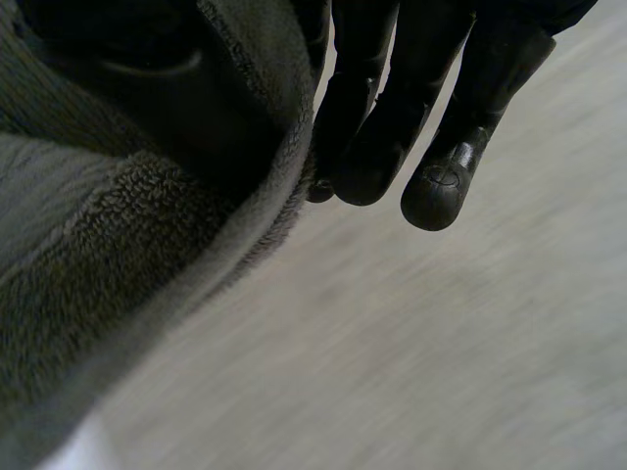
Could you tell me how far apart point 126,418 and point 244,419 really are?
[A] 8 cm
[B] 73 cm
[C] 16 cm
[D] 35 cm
C

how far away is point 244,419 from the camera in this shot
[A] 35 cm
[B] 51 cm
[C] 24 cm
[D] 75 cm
B

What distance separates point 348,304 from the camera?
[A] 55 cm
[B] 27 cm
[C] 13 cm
A

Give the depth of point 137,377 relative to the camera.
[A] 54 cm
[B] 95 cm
A

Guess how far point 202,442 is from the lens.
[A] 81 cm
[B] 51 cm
B

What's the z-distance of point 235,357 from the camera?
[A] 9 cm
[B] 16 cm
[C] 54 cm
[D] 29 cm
C

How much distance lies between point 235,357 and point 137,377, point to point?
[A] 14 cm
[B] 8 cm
A

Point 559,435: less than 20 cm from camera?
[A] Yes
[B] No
B

